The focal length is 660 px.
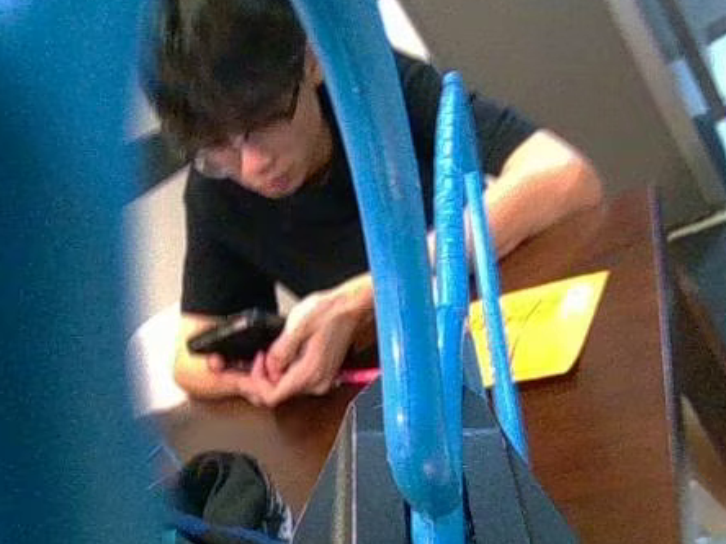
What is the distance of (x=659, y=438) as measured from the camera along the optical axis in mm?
323

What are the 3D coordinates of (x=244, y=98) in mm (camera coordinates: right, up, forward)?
(-111, 159, 627)

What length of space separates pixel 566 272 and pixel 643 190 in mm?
112

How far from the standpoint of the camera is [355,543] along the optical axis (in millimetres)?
69

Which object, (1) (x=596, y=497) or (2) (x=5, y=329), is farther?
(1) (x=596, y=497)

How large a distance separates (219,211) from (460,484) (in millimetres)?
821

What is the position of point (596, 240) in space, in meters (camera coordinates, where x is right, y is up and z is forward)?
(0.189, 0.025, 0.556)

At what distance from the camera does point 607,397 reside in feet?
1.22

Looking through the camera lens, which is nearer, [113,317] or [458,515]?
[113,317]

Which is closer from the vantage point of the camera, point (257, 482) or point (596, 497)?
point (596, 497)

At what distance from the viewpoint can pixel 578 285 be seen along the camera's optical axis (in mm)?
504

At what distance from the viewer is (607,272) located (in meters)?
0.50

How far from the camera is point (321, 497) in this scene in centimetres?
7.5

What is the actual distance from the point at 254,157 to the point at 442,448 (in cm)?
64.2

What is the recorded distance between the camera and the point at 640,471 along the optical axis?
31.2 centimetres

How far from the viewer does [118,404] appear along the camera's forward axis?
0.07 meters

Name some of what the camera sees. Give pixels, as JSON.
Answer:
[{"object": "blue hanger", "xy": [391, 252]}]

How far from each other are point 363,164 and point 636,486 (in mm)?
289
